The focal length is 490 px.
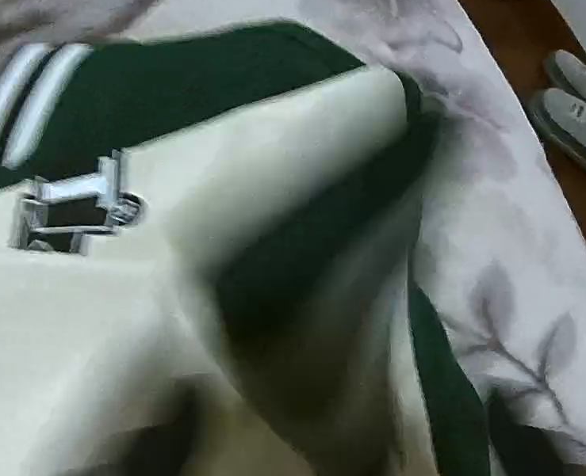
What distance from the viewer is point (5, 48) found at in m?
0.265

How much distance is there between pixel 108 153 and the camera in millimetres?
201

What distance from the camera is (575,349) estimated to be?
0.249 meters

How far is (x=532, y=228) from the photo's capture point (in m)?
0.282

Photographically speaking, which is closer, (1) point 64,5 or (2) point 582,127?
(1) point 64,5

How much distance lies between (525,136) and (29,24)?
1.189 feet

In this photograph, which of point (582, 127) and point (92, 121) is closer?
point (92, 121)

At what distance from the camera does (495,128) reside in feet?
1.029

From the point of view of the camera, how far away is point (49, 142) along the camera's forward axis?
199mm

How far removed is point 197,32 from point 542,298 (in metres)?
0.273

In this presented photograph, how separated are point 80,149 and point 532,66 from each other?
1.151 m

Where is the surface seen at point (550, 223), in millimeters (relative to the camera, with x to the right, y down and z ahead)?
(169, -11, 288)

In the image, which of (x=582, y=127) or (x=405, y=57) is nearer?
(x=405, y=57)

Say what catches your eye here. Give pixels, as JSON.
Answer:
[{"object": "striped sleeve cuff", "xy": [326, 317]}]

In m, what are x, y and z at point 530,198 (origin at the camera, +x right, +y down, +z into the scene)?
(0.156, -0.027, 0.293)

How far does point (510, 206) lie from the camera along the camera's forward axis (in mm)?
285

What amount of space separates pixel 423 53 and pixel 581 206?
29.65 inches

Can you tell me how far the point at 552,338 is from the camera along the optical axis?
0.805ft
